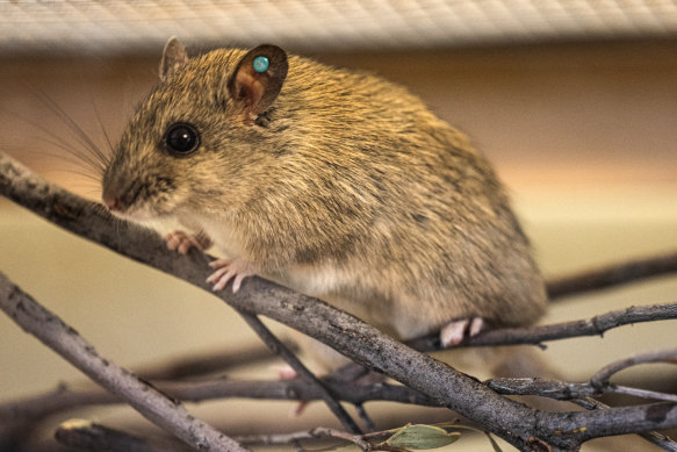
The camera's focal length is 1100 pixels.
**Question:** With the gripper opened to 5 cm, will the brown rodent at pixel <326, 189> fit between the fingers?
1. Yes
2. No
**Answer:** 2

